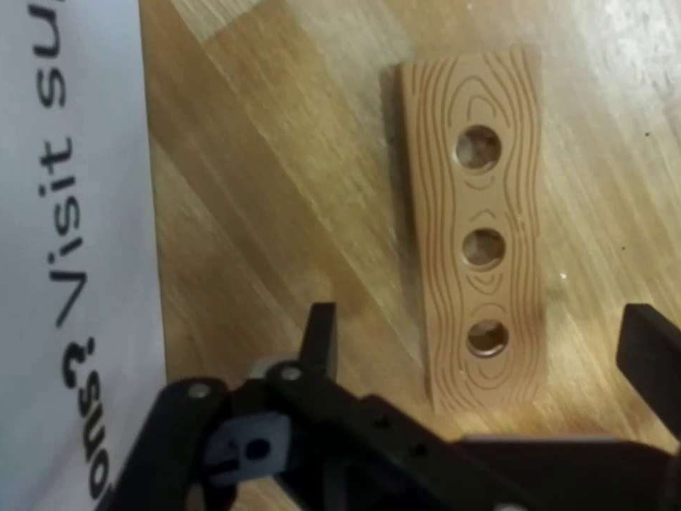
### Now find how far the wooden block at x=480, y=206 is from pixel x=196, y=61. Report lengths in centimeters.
My estimate is 9.0 centimeters.

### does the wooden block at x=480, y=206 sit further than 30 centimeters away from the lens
no

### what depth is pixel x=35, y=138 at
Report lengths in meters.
0.103 meters, roughly.

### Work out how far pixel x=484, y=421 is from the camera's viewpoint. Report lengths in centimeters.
I'd say 18.2 centimeters.

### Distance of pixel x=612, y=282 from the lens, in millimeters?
It's about 163 millimeters away.

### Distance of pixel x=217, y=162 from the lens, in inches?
The depth is 6.3 inches.

